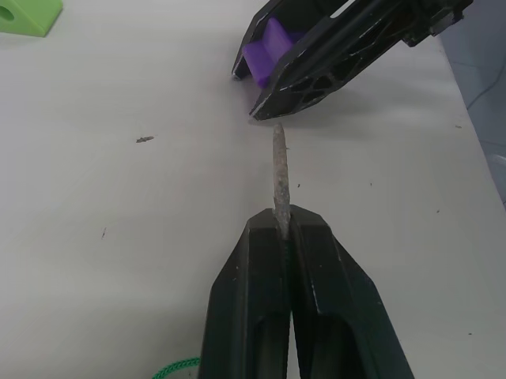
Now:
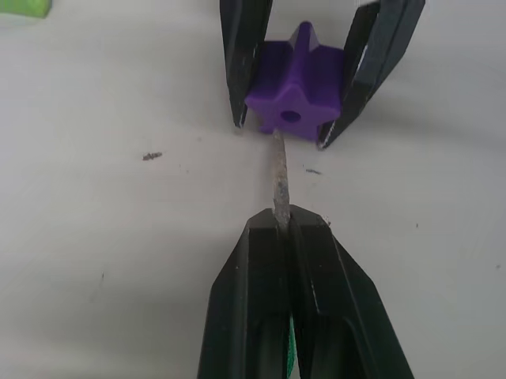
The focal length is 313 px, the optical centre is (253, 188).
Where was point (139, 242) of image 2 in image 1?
[136, 208]
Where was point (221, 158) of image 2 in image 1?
[208, 140]
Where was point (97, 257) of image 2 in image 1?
[97, 222]
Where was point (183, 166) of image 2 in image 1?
[174, 147]
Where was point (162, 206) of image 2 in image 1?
[156, 179]
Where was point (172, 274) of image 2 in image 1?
[168, 233]
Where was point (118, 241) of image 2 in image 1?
[117, 208]
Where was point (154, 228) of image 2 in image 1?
[150, 197]
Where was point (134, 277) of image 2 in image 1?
[133, 237]
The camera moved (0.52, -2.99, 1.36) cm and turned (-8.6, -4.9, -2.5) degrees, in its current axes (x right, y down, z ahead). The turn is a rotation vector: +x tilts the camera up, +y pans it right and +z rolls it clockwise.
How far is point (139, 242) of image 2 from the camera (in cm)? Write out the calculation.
Same point in image 1: (136, 208)
Lens distortion: small
Corrected for the turn = (136, 208) rotated by (8.6, 4.9, 2.5) degrees = (166, 157)
Shift in y = 157 − 242 = -85 px
Pixels from centre = 157 − 188 = -31 px
Depth = (focal length × move down − pixels from centre × move ahead) ÷ shift = (313 × (-2.99) − (-31) × 1.36) ÷ (-85) = (-935.87 − (-42.16)) ÷ (-85) = -893.71 ÷ (-85) = 10.5 cm
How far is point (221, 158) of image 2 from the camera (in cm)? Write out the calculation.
Same point in image 1: (208, 140)
Lens distortion: small
Corrected for the turn = (208, 140) rotated by (8.6, 4.9, 2.5) degrees = (237, 90)
Shift in y = 90 − 158 = -68 px
Pixels from centre = 90 − 188 = -98 px
Depth = (focal length × move down − pixels from centre × move ahead) ÷ shift = (313 × (-2.99) − (-98) × 1.36) ÷ (-68) = (-935.87 − (-133.28)) ÷ (-68) = -802.59 ÷ (-68) = 11.8 cm
